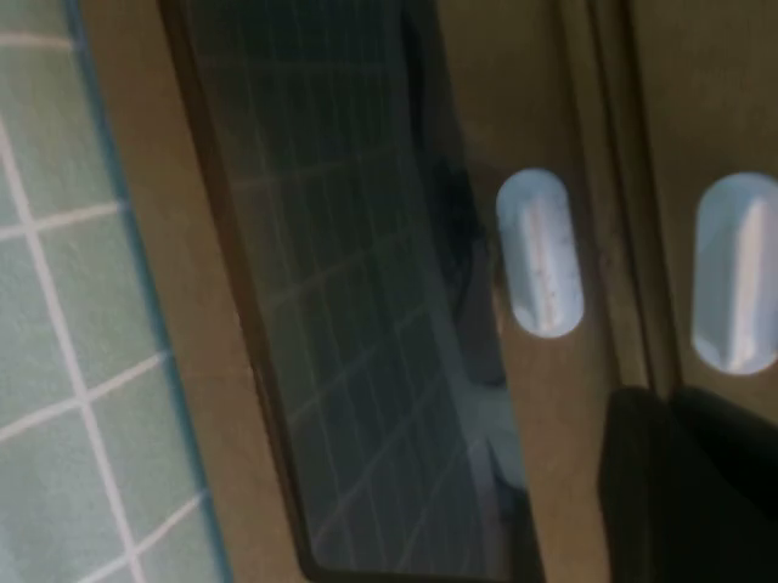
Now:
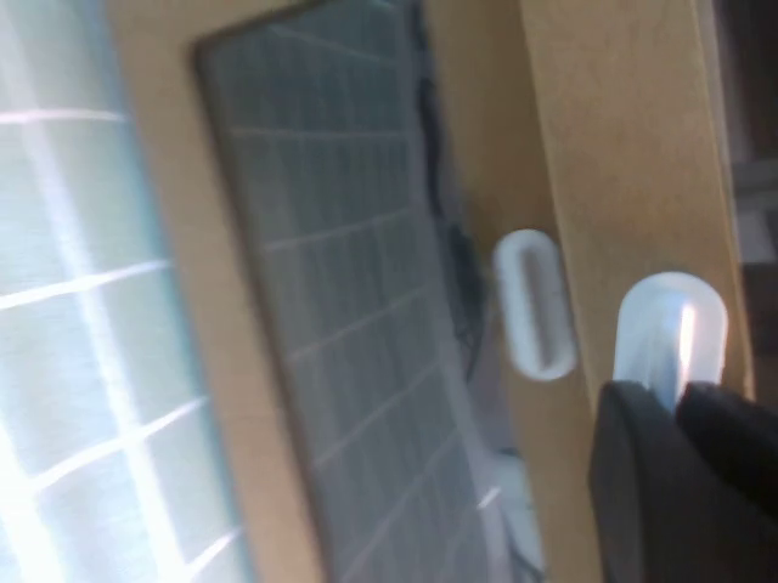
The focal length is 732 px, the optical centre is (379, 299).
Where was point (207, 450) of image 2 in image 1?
[169, 410]
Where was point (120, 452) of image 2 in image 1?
[73, 412]
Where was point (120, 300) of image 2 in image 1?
[75, 247]
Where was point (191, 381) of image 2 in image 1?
[153, 337]
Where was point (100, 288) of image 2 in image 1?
[52, 232]
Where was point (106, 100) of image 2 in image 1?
[61, 22]
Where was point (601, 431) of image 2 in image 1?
on the gripper
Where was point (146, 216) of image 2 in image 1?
[105, 155]
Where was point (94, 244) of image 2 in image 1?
[45, 184]
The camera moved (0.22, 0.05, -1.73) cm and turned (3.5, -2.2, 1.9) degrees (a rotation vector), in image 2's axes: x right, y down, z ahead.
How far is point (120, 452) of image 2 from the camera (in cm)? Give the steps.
In image 1: (73, 412)
Lens distortion: small
Corrected for the turn = (73, 412) rotated by (-3.5, 2.2, -1.9) degrees = (107, 466)
Parallax in y = 466 - 452 = 14 px
Pixels from centre = 466 - 299 = 167 px
Depth = (focal length · move down - pixels from centre · move ahead) / parallax = (732 · 0.05 - 167 · (-1.73)) / 14 = (36.6 - (-288.91)) / 14 = 325.51 / 14 = 23.3 cm
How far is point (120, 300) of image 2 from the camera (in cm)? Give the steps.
In image 1: (75, 247)
Lens distortion: small
Corrected for the turn = (75, 247) rotated by (-3.5, 2.2, -1.9) degrees = (107, 302)
Parallax in x = 107 - 120 = -13 px
Pixels from centre = 107 - 379 = -272 px
Depth = (focal length · move right - pixels from centre · move ahead) / parallax = (732 · 0.22 - (-272) · (-1.73)) / (-13) = (161.04 - 470.56) / (-13) = -309.52 / (-13) = 23.8 cm
